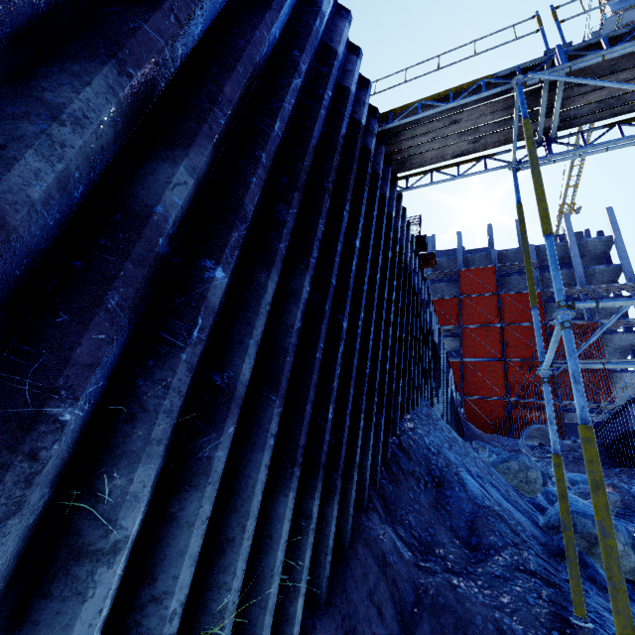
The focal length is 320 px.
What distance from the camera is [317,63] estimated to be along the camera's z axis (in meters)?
3.95

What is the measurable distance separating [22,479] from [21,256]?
33.0 inches

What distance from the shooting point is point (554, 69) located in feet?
14.8

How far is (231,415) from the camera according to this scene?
211 centimetres

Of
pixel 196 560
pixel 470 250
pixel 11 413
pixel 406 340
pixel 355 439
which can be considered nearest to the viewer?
pixel 11 413

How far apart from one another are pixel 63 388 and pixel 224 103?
204 cm

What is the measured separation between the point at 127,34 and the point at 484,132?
6.36m

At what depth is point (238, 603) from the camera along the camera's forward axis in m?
2.27

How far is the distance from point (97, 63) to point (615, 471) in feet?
75.6

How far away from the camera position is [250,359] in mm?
2307

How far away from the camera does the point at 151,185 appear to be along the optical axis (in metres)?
1.74

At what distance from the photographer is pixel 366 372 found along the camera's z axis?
14.9 ft

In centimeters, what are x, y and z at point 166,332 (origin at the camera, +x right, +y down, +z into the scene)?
(-86, 9, 180)

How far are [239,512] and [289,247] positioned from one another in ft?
7.42

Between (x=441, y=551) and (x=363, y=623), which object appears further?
(x=441, y=551)

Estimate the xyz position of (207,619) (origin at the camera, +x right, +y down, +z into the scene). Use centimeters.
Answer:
(-67, 184, 193)

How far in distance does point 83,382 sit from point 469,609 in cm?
421

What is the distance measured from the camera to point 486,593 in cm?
355

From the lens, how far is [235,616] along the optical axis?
2.23m

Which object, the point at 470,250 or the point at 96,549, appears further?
the point at 470,250

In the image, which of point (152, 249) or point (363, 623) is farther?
point (363, 623)

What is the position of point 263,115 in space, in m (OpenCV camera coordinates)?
(-0.47, -1.75, 2.76)

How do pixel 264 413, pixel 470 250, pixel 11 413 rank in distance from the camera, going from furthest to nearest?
pixel 470 250, pixel 264 413, pixel 11 413
